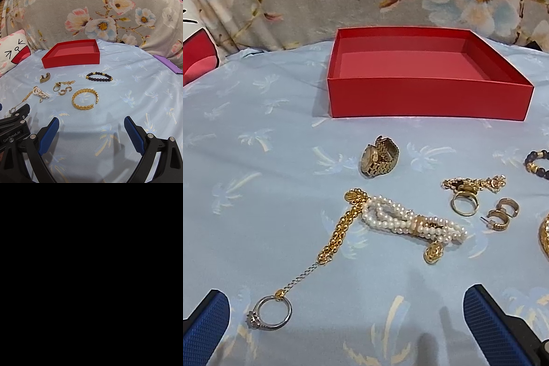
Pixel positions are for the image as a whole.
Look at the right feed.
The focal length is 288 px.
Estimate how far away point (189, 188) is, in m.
0.233
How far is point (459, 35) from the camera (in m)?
0.425
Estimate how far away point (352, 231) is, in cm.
18.6
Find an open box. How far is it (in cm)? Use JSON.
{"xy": [430, 100], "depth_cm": 28.9}
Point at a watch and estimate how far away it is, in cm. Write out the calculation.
Pixel: (379, 161)
Opposite edges: (367, 144), (389, 173)
Span in the image = √((389 - 367)² + (173 - 144)²) = 36 px
Actual span ≈ 2.8 cm
Distance from the camera = focal length × actual span / span in the image = 288 × 2.8 / 36 = 22.4 cm
